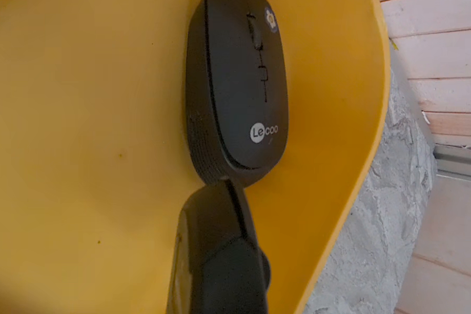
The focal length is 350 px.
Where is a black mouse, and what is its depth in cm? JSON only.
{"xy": [237, 90], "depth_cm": 16.5}
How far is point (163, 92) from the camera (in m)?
0.17
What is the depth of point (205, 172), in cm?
17.8
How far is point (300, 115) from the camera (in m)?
0.21
